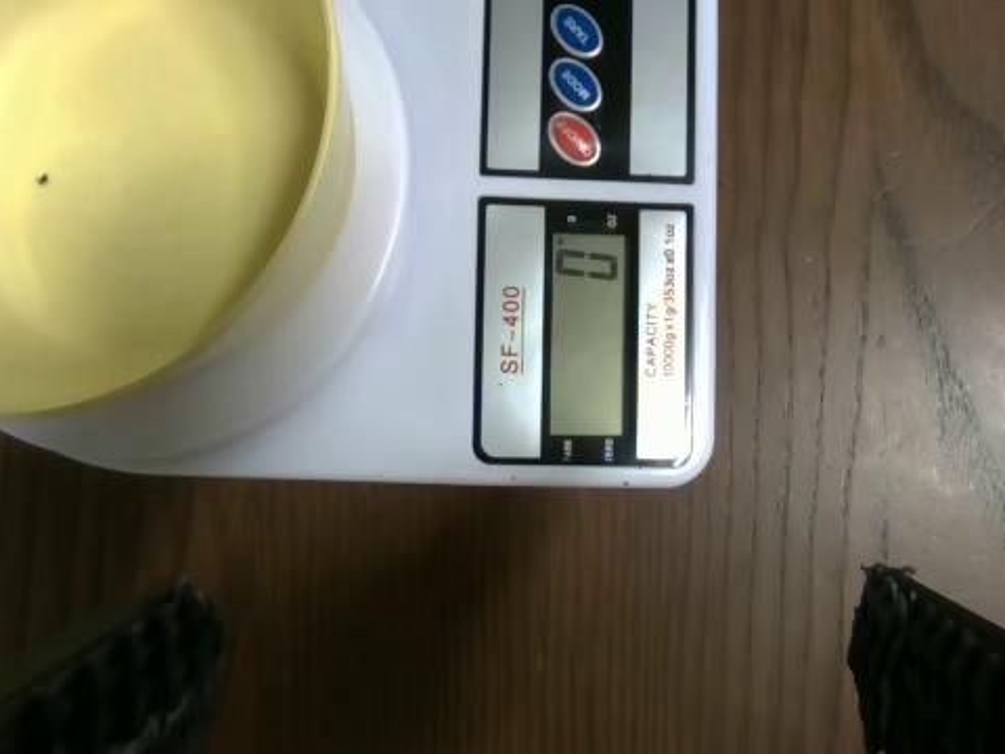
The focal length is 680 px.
Query: So the gripper opens to 4 centimeters. Is the display seen at x=587, y=254 too wide for it? Answer in JSON.
Result: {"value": false}
Query: Image-space vertical direction of the scale seen at x=488, y=352 relative to the pale yellow bowl seen at x=103, y=135: up or down? Answer in JSON.
Result: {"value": "down"}
Query: Up or down in the image: which way must the pale yellow bowl seen at x=103, y=135 move to reach the display seen at x=587, y=254? Answer in JSON.
Result: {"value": "down"}
Query: In the wrist camera image, does the pale yellow bowl seen at x=103, y=135 need to be moved right or left to be at the scale seen at x=488, y=352? Answer in JSON.
Result: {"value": "right"}
